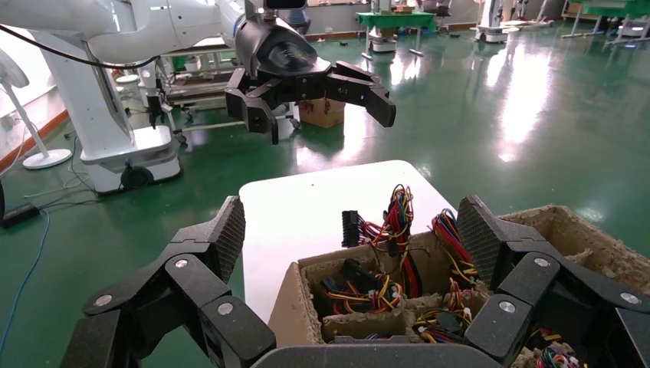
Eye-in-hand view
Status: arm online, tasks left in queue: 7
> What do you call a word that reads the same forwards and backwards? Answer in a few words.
A palindrome
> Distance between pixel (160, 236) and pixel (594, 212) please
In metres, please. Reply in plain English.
Best guess: 2.59 m.
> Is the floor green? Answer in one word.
Yes
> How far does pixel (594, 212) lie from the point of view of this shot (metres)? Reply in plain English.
Close to 2.04 m.
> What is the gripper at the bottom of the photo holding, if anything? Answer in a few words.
Nothing
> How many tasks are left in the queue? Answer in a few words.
7 tasks
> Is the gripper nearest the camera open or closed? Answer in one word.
Open
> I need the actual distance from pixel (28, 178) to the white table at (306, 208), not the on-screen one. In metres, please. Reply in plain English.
Around 2.57 m.
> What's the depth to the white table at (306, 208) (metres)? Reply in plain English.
0.92 m from the camera.
